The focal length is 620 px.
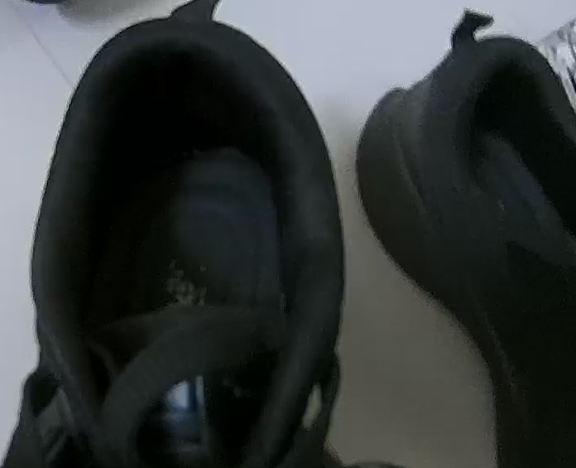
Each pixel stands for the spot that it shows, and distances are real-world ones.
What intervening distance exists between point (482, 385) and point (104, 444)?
22.2 centimetres

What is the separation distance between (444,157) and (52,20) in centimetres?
25.6

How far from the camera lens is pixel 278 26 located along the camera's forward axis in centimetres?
37.3

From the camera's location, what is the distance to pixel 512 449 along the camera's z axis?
23.1 centimetres

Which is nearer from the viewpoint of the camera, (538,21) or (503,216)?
(503,216)

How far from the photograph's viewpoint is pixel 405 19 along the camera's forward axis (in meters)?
0.40

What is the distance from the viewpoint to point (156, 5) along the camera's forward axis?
36.4 cm

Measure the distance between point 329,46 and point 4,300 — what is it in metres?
0.24

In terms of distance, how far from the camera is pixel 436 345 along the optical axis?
0.29 metres

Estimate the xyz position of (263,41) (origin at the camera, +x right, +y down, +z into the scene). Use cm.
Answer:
(-1.2, -11.8, 36.5)

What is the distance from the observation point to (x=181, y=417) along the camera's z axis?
112 millimetres

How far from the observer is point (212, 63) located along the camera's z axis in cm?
14.9

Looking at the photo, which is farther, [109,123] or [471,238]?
[471,238]

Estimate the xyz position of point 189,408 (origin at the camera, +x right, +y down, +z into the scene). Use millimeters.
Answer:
(-18, 33, 112)

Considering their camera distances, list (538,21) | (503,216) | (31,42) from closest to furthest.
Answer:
(503,216)
(31,42)
(538,21)

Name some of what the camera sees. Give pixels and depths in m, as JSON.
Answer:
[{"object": "matching black sneaker", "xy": [525, 239], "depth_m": 0.197}]

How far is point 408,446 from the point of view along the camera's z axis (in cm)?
26.1

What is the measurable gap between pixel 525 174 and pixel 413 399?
0.12 m
